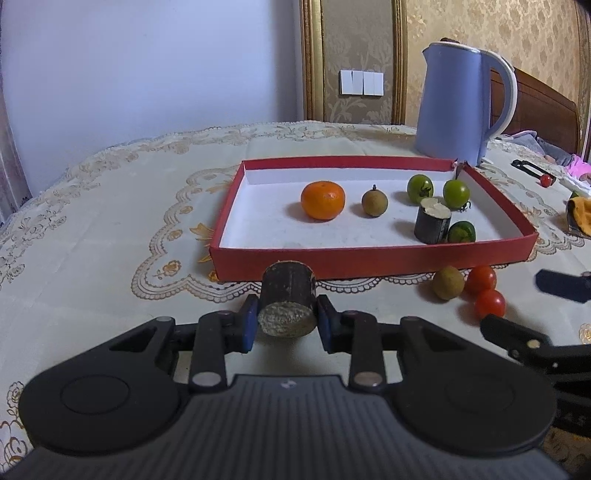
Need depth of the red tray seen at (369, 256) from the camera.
About 7.7 in.
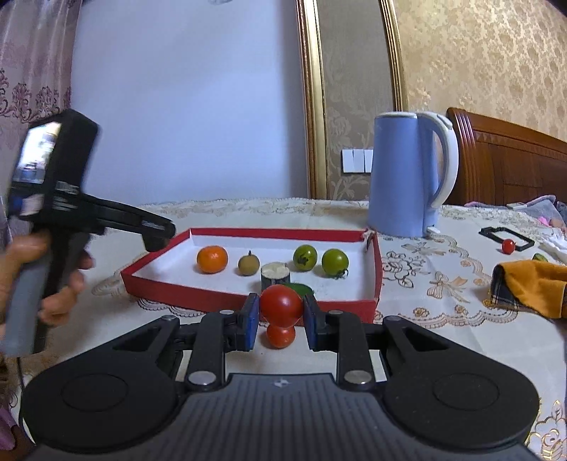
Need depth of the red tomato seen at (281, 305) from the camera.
About 5.3 in.
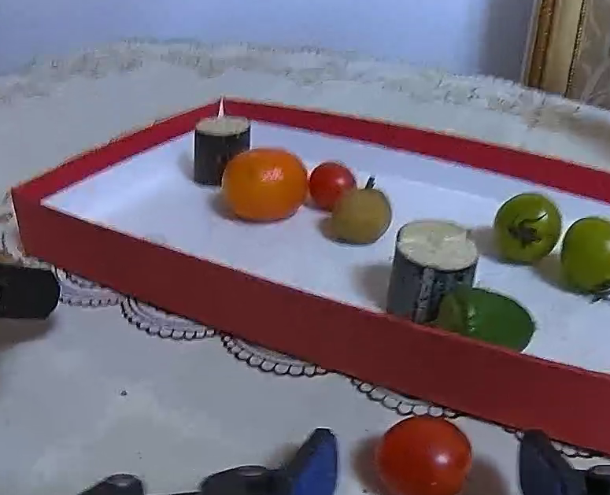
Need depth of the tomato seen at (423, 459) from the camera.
About 5.9 in.
